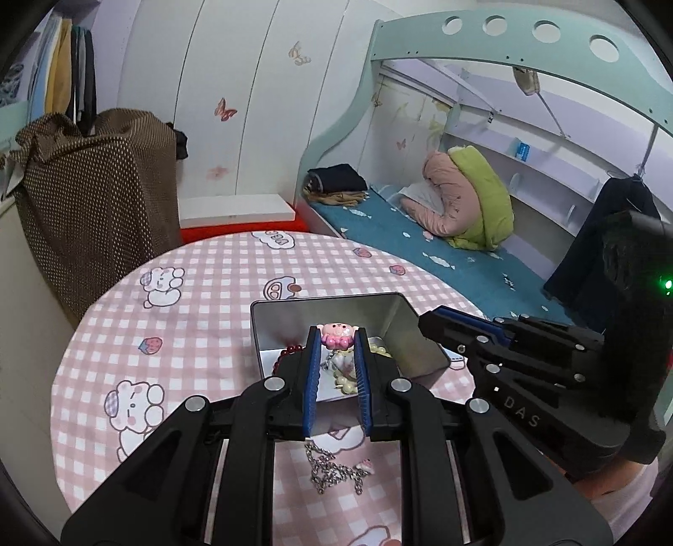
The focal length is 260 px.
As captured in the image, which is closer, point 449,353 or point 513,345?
point 513,345

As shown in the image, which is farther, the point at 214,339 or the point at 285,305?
the point at 214,339

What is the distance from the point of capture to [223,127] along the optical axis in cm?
111.1

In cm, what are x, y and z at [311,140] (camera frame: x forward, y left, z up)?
(139.3, 15.3, 76.9)

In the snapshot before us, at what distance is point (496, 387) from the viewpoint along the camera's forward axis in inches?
3.41

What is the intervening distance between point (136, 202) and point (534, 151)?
2.034 metres

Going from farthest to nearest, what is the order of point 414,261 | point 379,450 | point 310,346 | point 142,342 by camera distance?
point 414,261 → point 142,342 → point 379,450 → point 310,346

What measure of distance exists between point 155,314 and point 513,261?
5.807ft

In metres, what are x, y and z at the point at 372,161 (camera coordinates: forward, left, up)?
(1.662, -0.248, 0.746)

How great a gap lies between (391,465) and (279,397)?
0.160 m

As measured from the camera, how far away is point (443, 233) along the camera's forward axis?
132.2 cm

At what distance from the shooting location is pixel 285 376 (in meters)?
0.085

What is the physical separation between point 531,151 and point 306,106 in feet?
4.795

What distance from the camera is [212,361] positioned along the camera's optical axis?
209 millimetres

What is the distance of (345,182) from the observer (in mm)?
1377

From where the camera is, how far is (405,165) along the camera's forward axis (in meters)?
1.796

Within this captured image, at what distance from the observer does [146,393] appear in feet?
0.518

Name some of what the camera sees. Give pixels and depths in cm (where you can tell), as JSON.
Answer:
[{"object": "pale bead bracelet", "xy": [343, 380]}, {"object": "pink pig charm", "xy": [337, 334], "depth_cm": 12.6}, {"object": "metal tin", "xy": [396, 311], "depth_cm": 25.3}, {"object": "pink checked cloth", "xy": [202, 303], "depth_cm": 26.5}]
